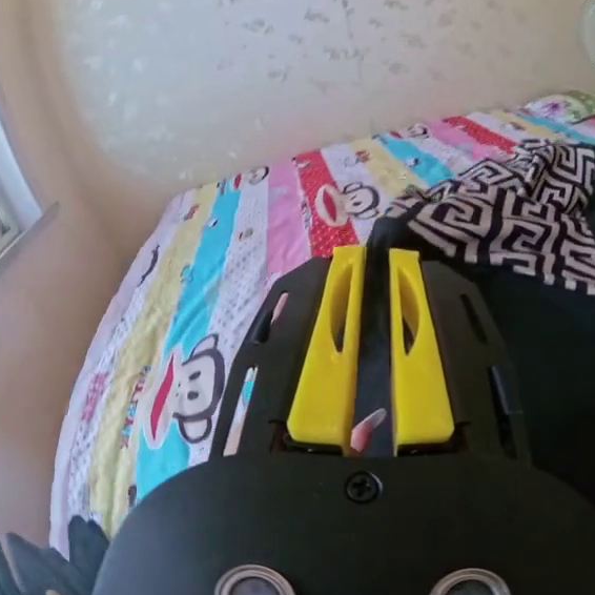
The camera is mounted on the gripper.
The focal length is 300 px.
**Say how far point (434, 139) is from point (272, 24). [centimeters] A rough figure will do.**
roughly 79cm

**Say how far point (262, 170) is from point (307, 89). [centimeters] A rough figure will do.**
roughly 39cm

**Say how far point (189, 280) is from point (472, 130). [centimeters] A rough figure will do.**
roughly 114cm

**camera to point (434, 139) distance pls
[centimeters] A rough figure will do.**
I'd estimate 93cm.

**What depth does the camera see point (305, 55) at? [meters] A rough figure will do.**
It's about 0.93m away.

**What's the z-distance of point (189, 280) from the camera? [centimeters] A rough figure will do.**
I'd say 79cm.

